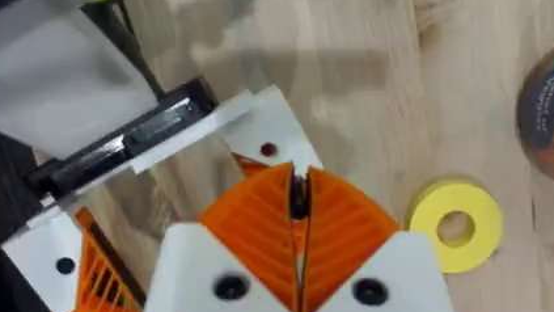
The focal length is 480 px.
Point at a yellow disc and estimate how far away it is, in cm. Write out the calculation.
Location: (451, 195)
Edges: (429, 186), (487, 259)
Span in the image = sqrt((487 - 429)^2 + (259 - 186)^2) = 93 px
True span: about 9.2 cm
Depth = focal length * true span / span in the image = 480 * 9.2 / 93 = 47.5 cm
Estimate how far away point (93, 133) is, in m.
0.227
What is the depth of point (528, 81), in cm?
43.9
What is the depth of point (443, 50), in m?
0.430
